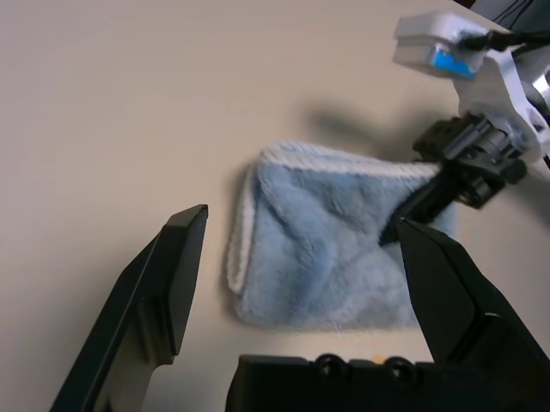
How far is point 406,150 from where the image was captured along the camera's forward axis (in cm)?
31.3

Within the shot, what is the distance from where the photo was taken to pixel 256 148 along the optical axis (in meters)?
0.27

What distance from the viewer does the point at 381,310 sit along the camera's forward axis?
9.05 inches

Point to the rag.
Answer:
[327,258]

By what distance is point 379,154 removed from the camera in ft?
0.99

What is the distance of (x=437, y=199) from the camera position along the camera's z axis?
23.7 cm

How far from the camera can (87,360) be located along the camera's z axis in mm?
62
